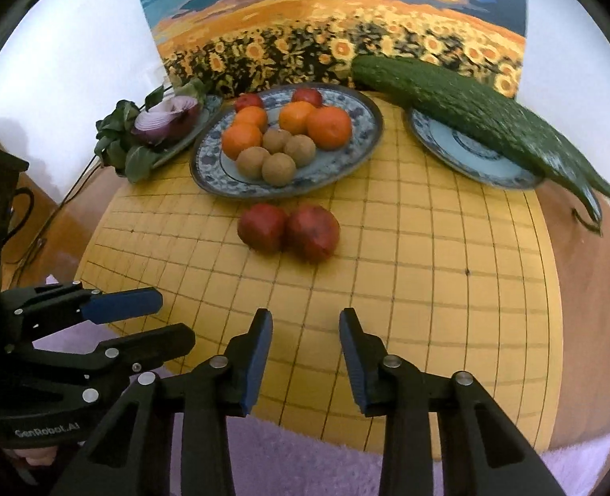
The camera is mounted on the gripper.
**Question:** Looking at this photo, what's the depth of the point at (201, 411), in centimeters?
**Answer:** Looks like 5.4 cm.

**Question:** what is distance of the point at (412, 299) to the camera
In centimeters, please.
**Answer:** 12.7 cm from the camera.

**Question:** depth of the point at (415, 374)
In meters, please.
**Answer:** It's about 0.067 m away.

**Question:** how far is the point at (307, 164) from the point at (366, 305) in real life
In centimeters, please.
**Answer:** Approximately 11.3 cm.

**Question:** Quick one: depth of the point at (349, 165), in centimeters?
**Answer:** 16.3 cm from the camera.

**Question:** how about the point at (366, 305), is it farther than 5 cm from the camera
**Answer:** Yes

